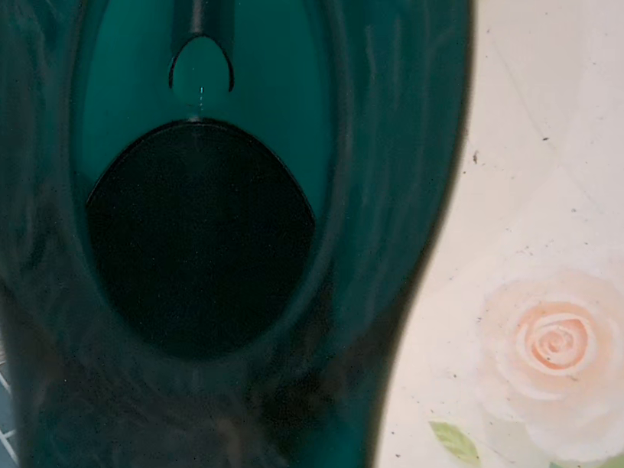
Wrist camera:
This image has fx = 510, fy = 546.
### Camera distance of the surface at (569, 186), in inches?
Looks like 11 inches.

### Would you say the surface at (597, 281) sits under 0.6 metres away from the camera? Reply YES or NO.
YES

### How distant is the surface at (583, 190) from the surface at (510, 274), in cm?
Approximately 5 centimetres.

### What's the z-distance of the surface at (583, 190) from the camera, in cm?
28 centimetres.

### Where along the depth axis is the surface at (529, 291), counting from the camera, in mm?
Its depth is about 299 millimetres.

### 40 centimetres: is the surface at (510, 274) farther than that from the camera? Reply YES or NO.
NO

